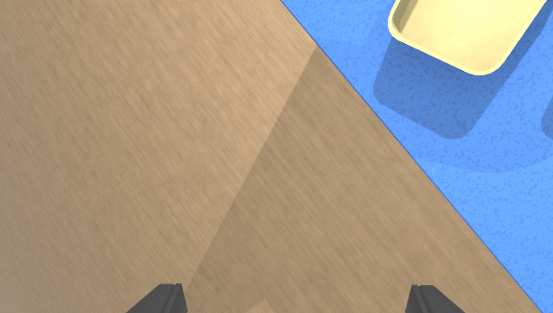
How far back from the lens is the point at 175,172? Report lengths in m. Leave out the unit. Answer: 1.486
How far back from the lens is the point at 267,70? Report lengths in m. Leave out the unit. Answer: 1.128
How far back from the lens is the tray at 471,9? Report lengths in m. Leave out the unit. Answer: 0.270
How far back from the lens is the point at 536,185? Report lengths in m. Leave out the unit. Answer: 0.269
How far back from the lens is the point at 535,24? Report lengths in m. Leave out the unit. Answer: 0.252
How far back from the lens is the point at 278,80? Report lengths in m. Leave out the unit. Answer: 1.113
